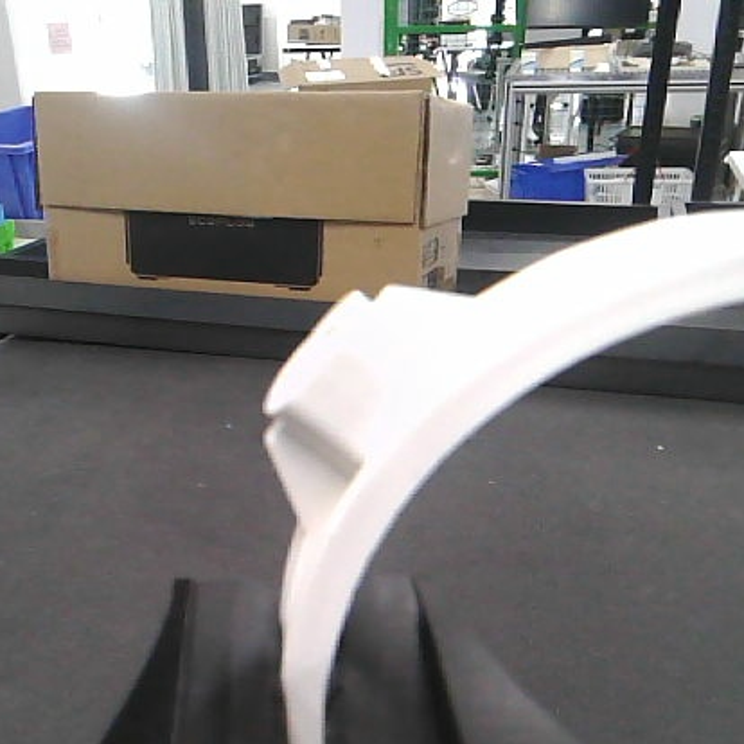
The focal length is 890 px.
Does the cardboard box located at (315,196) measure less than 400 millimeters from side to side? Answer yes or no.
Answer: Yes.
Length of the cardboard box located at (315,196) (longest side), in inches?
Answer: 19.4 inches.
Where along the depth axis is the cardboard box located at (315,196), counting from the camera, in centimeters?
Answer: 94.3 centimeters.
